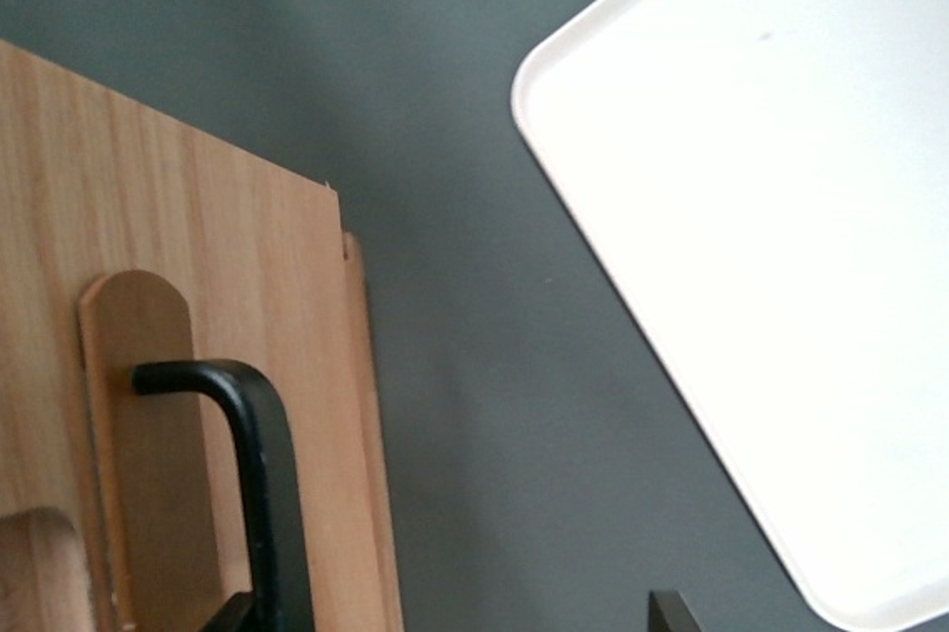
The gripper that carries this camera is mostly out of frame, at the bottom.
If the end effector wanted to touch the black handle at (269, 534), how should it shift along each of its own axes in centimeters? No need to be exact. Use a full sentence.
Getting the fingertips onto the black handle at (269, 534) requires moving 4 cm to the left, 2 cm up and 2 cm back.
